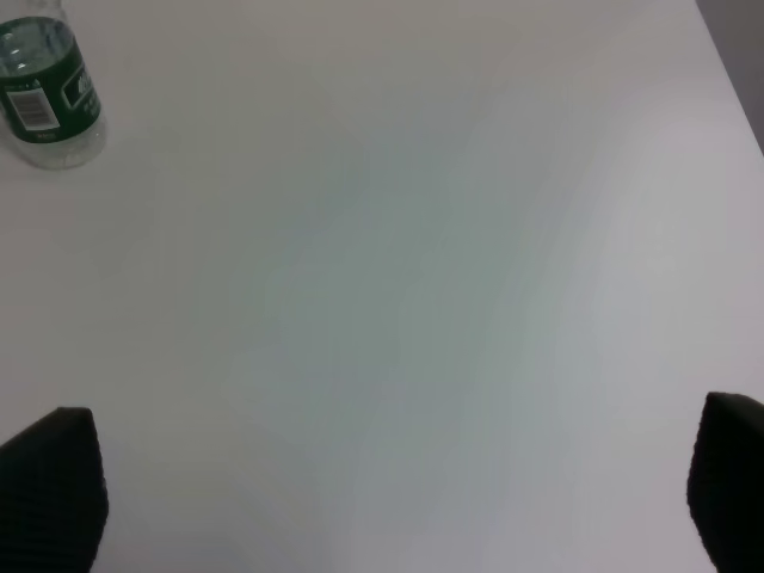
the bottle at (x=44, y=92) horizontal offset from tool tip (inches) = left by 6.6
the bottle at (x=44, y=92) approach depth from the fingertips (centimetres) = 28.9
